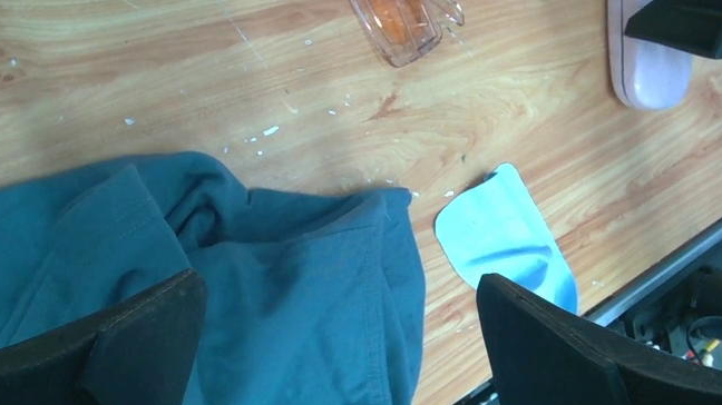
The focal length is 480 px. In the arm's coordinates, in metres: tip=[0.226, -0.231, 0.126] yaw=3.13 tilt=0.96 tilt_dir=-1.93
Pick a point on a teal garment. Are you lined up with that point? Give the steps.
Teal garment: pixel (305, 314)
Where the gripper would land if lowered vertically: (260, 256)
Offset right in the image ≈ 0.021 m
Offset up in the image ≈ -0.028 m
Image right, in the arm's axes = (cos(yaw), sin(yaw)) = (cos(3.13), sin(3.13)) = (-1.000, 0.012)
Image up, in the arm's axes = (-sin(yaw), cos(yaw)) = (-0.012, -1.000)
Move = offset right · image right + offset up · image up = 0.021 · (-1.000, 0.012) + (-0.028) · (-0.012, -1.000) = (-0.021, 0.028) m
Target = tip + move = (0.226, -0.231) + (-0.021, 0.028) = (0.205, -0.203) m
Length of the move = √((-0.021)² + 0.028²) = 0.035 m
Lined up (within 0.02 m)? 0.035 ≥ 0.02, so no
